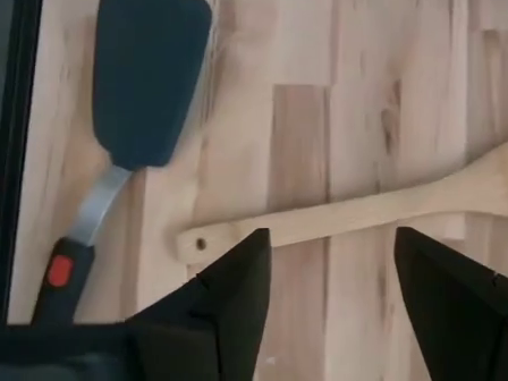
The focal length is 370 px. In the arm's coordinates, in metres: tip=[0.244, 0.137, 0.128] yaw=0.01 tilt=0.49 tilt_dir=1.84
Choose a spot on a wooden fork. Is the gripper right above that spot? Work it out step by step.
Wooden fork: pixel (411, 201)
Spot straight below the gripper: (346, 227)
Gap right in the image ≈ 0.041 m
Gap up in the image ≈ 0.017 m
Image right, in the arm's axes = (cos(yaw), sin(yaw)) = (cos(0.01), sin(0.01)) = (1.000, 0.010)
Image up, in the arm's axes = (-sin(yaw), cos(yaw)) = (-0.010, 1.000)
Move = gap right × image right + gap up × image up = 0.041 × (1.000, 0.010) + 0.017 × (-0.010, 1.000) = (0.041, 0.017) m
Goal = tip + move = (0.244, 0.137) + (0.041, 0.017) = (0.285, 0.154) m
Length of the move = √(0.041² + 0.017²) = 0.044 m
Lined up (within 0.02 m)? 0.044 ≥ 0.02, so no
